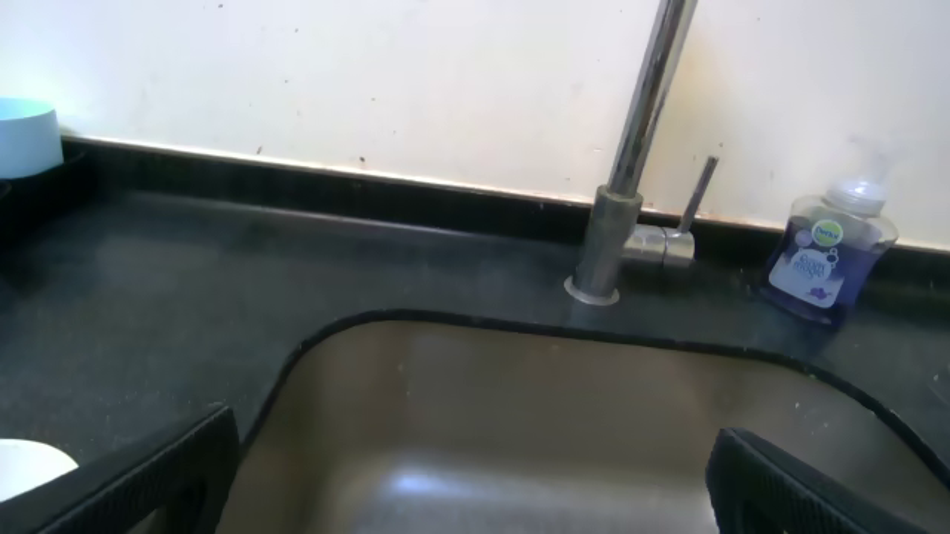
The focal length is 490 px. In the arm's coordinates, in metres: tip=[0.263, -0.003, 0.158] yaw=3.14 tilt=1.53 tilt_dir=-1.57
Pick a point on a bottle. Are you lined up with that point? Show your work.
Bottle: pixel (831, 254)
Where the gripper would land if lowered straight down: below the picture
Gap right in the picture ≈ 0.303 m
Gap up in the picture ≈ 0.293 m
Picture right, in the arm's axes = (cos(yaw), sin(yaw)) = (cos(3.14), sin(3.14)) = (-1.000, 0.002)
Picture up, in the arm's axes = (-sin(yaw), cos(yaw)) = (-0.002, -1.000)
Move = gap right × picture right + gap up × picture up = 0.303 × (-1.000, 0.002) + 0.293 × (-0.002, -1.000) = (-0.304, -0.292) m
Target = tip + move = (0.263, -0.003) + (-0.304, -0.292) = (-0.041, -0.295) m
Distance to move = √((-0.304)² + (-0.292)²) = 0.422 m
Lined up (within 0.02 m)? 0.422 ≥ 0.02, so no
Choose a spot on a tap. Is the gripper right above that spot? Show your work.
Tap: pixel (639, 149)
Where the gripper would land if lowered straight down: below the picture
Gap right in the picture ≈ 0.116 m
Gap up in the picture ≈ 0.282 m
Picture right, in the arm's axes = (cos(yaw), sin(yaw)) = (cos(3.14), sin(3.14)) = (-1.000, 0.002)
Picture up, in the arm's axes = (-sin(yaw), cos(yaw)) = (-0.002, -1.000)
Move = gap right × picture right + gap up × picture up = 0.116 × (-1.000, 0.002) + 0.282 × (-0.002, -1.000) = (-0.117, -0.282) m
Target = tip + move = (0.263, -0.003) + (-0.117, -0.282) = (0.146, -0.285) m
Distance to move = √((-0.117)² + (-0.282)²) = 0.305 m
Lined up (within 0.02 m)? 0.305 ≥ 0.02, so no
